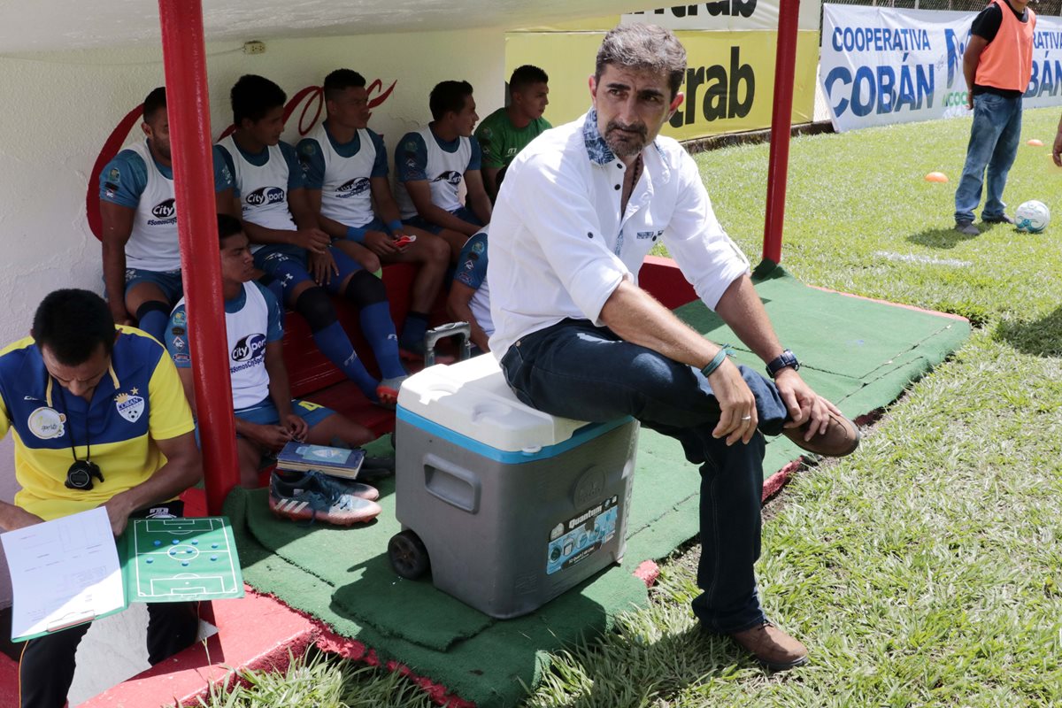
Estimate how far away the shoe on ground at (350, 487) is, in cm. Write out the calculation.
Edges: (329, 479), (379, 493)
Physical size ≈ 19.0 cm
Size in the image = √((379 - 329)² + (493 - 479)²) = 52 px
Focal length ≈ 970 px
Distance = focal length × physical size / size in the image = 970 × 19.0 / 52 = 354.4 cm
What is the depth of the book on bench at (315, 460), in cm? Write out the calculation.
Edges: (277, 454), (362, 464)
Physical size ≈ 30.5 cm
Size in the image = √((362 - 277)² + (464 - 454)²) = 86 px
Distance = focal length × physical size / size in the image = 970 × 30.5 / 86 = 344.0 cm
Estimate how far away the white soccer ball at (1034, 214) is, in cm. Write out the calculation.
Edges: (1014, 216), (1050, 216)
Physical size ≈ 29.7 cm
Size in the image = 1050 - 1014 = 36 px
Distance = focal length × physical size / size in the image = 970 × 29.7 / 36 = 800.2 cm
